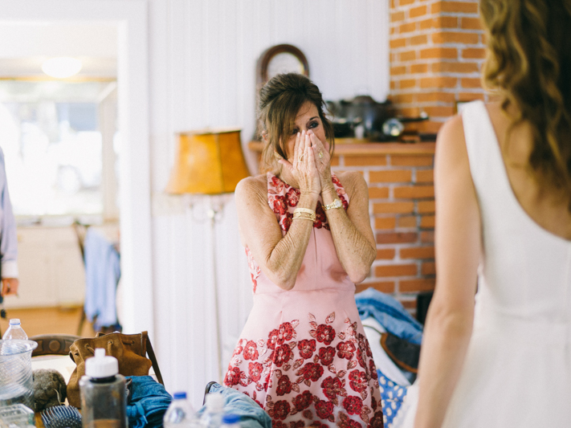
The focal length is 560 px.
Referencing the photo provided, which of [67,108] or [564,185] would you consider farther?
[67,108]

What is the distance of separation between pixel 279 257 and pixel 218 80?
161cm

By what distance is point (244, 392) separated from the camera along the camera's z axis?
4.86 feet

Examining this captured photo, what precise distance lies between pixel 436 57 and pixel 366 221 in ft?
4.99

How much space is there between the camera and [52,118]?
6617mm

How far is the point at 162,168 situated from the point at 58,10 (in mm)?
877

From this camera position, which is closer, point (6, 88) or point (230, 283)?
point (230, 283)

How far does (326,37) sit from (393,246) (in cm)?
115

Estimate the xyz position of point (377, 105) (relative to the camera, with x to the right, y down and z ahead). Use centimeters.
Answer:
(46, -54, 279)

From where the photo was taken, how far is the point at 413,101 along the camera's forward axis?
293cm

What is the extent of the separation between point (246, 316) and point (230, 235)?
434mm

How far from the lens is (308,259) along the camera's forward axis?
5.05 ft

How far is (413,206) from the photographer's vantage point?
290 cm

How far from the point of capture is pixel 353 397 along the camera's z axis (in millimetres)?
1446

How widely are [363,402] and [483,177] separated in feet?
2.63

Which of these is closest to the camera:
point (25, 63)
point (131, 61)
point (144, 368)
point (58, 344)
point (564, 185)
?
point (564, 185)

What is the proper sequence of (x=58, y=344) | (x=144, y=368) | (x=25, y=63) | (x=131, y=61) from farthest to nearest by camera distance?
(x=25, y=63) → (x=131, y=61) → (x=58, y=344) → (x=144, y=368)

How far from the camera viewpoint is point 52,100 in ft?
21.7

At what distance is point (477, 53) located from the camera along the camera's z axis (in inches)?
112

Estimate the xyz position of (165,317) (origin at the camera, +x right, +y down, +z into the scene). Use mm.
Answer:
(-612, 530, 2847)

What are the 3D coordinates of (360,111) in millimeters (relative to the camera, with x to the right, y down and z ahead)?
(374, -509, 2756)

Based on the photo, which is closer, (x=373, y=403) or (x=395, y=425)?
(x=373, y=403)

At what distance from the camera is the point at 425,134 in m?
2.80
